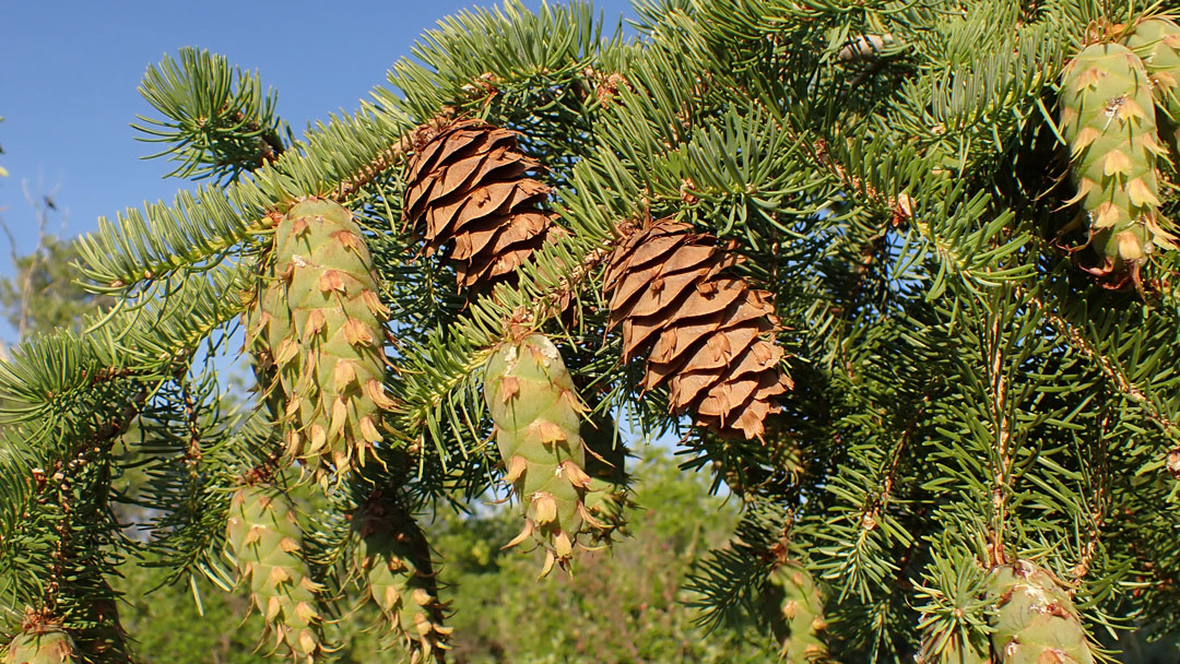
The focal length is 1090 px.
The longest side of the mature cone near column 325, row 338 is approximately 110 mm.
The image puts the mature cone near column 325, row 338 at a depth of 429 mm.
